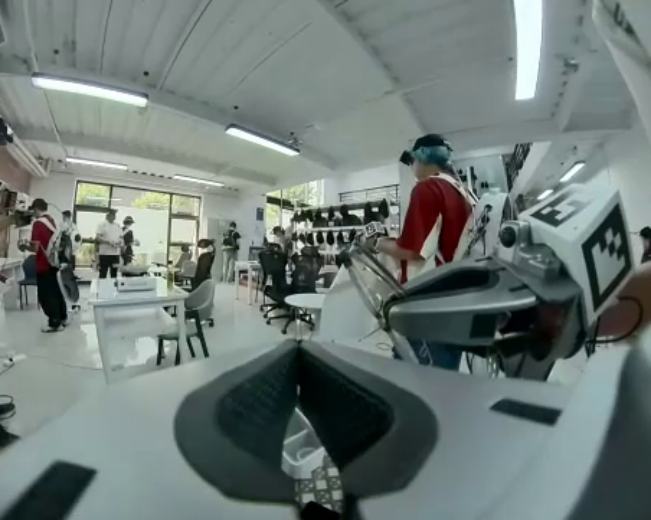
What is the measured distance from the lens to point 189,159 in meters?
3.388

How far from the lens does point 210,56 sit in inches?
51.52

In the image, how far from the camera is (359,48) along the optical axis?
125.8 centimetres

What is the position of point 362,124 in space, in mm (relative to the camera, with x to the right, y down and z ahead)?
(567, -1867, 2695)

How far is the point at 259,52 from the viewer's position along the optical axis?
138.4cm

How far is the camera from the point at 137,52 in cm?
96.7

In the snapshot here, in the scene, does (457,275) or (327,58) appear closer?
(457,275)

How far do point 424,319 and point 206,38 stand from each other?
7.757 ft

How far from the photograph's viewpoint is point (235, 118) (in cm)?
237.9

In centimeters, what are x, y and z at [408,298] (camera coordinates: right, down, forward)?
(6.2, 3.0, 16.3)

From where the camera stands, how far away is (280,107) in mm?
2271

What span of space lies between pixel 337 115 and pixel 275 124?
2.940 feet

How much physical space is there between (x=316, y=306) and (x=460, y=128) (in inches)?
128.92

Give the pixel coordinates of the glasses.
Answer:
(367, 275)

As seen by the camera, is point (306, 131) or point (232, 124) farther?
point (306, 131)

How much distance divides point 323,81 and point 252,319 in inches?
125.91

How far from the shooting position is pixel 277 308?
3.423 m

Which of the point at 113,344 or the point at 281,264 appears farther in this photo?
the point at 281,264
